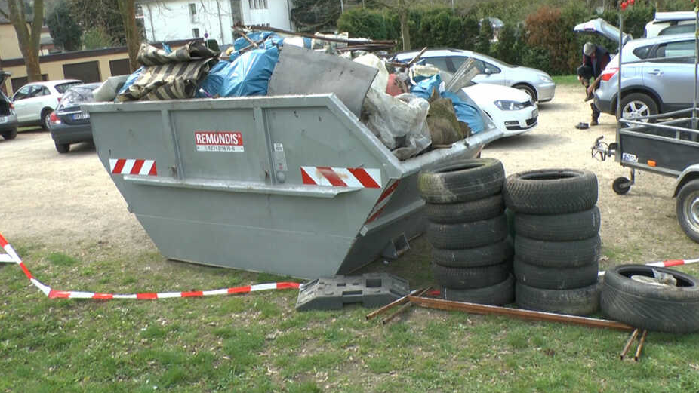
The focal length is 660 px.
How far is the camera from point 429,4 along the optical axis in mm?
31331

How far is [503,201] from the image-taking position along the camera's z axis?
4.93 meters

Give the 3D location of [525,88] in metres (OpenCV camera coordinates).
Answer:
(4.27, -2.62, 15.97)

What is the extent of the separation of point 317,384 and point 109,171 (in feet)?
11.8

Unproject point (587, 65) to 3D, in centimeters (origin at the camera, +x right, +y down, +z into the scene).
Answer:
(558, -308, 1536)

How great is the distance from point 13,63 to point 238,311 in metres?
39.3

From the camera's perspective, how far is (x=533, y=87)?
624 inches

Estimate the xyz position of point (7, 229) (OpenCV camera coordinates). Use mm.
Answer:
(-4564, 442, 8903)

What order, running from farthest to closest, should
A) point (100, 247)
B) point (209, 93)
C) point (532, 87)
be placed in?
point (532, 87) > point (100, 247) > point (209, 93)

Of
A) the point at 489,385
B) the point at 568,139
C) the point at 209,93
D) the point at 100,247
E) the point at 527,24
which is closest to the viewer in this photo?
the point at 489,385

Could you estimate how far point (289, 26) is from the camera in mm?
71328

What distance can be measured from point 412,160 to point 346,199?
0.63m

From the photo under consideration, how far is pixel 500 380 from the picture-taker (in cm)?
402

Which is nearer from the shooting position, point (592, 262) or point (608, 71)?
point (592, 262)

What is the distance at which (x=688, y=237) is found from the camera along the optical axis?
6.47 meters

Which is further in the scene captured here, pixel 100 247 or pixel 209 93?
pixel 100 247

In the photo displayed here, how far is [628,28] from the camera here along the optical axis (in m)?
24.1

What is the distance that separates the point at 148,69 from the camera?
6326mm

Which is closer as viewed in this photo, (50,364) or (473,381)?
(473,381)

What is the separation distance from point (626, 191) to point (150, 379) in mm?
6176

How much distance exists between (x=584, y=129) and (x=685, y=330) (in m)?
9.31

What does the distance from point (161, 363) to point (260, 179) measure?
5.66ft

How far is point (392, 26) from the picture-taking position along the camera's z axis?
105ft
